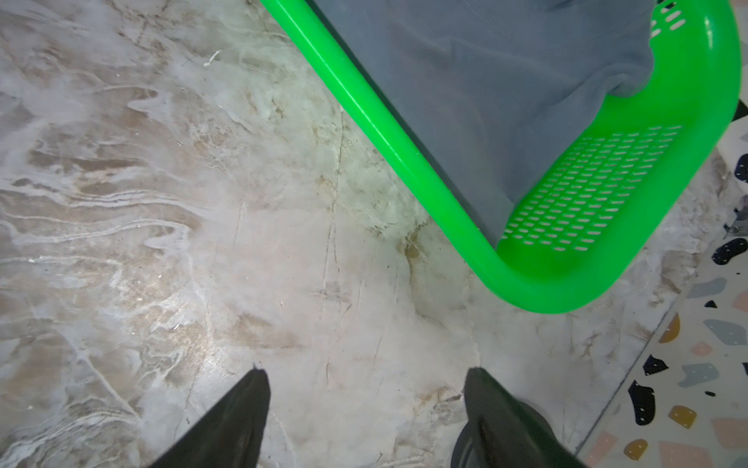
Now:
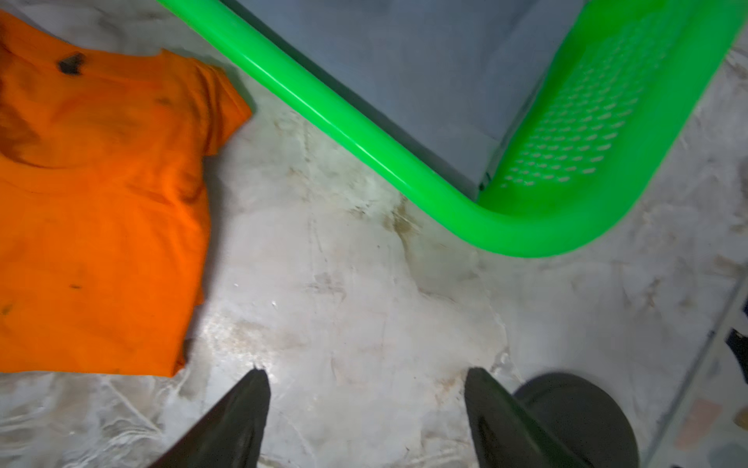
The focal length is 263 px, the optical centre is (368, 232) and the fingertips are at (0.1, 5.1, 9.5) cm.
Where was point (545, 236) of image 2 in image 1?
[548, 297]
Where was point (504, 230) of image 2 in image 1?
[516, 283]
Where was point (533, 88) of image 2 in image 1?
[547, 167]
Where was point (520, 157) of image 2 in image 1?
[520, 216]
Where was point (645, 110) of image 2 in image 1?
[629, 212]
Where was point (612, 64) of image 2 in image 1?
[603, 163]
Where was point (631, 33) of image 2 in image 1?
[619, 142]
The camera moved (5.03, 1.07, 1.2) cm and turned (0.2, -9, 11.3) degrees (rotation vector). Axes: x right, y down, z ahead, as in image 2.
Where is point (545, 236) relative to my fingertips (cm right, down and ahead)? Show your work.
Match in image 1: (548, 297)
Lens distortion: small
Corrected for the turn = (548, 297) rotated by (-0.2, 9, -11.3) degrees = (628, 261)
Disparity in x = 628 − 545 = 83 px
Pixels from centre = 628 − 368 = 260 px
Depth = (focal length × move right − pixels from centre × move ahead) / disparity = (263 × 5.03 − 260 × 1.2) / 83 = (1322.89 − 312) / 83 = 1010.89 / 83 = 12.2 cm
Right of the camera = (x − centre x) × depth / focal length = (545 − 368) × 12.2 / 263 = 8.2 cm
Down from the camera = (y − centre y) × depth / focal length = (236 − 232) × 12.2 / 263 = 0.2 cm
From the fingertips = (right, down, depth) − fingertips = (8.2, 0.2, 12.2) − (0.1, 5.1, 9.5) = (8.1, -4.9, 2.7) cm
Between the fingers? no
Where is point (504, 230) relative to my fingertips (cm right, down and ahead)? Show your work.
Match in image 1: (516, 283)
Lens distortion: small
Corrected for the turn = (516, 283) rotated by (-0.2, 9, -11.3) degrees = (585, 252)
Disparity in x = 585 − 504 = 81 px
Pixels from centre = 585 − 368 = 217 px
Depth = (focal length × move right − pixels from centre × move ahead) / disparity = (263 × 5.03 − 217 × 1.2) / 81 = (1322.89 − 260.4) / 81 = 1062.49 / 81 = 13.1 cm
Right of the camera = (x − centre x) × depth / focal length = (504 − 368) × 13.1 / 263 = 6.8 cm
Down from the camera = (y − centre y) × depth / focal length = (230 − 232) × 13.1 / 263 = -0.1 cm
From the fingertips = (right, down, depth) − fingertips = (6.8, -0.1, 13.1) − (0.1, 5.1, 9.5) = (6.7, -5.2, 3.6) cm
Between the fingers? no
